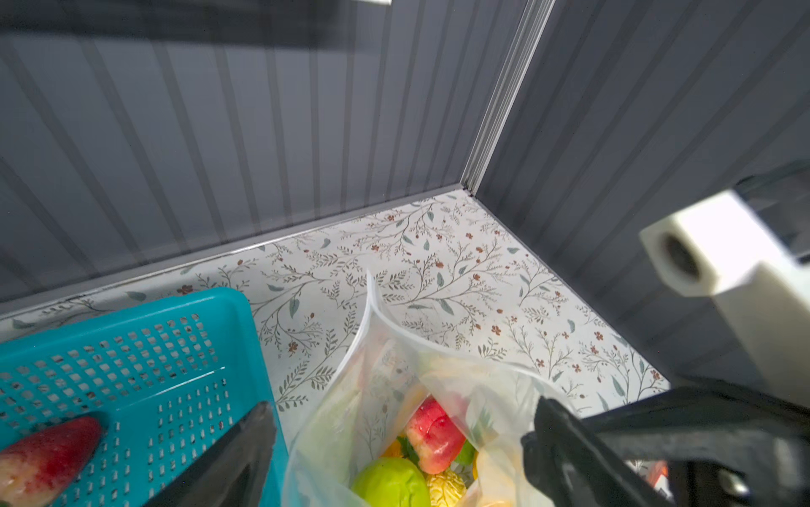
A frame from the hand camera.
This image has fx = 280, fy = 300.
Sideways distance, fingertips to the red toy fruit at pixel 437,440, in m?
right by 0.032

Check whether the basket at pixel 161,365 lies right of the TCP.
no

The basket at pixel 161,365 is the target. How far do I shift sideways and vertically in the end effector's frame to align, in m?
left by 0.268; down by 0.157

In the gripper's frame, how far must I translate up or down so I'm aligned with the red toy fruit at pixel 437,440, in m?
down by 0.176

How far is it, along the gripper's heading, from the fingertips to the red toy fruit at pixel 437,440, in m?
0.102

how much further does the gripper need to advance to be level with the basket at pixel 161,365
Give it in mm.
172

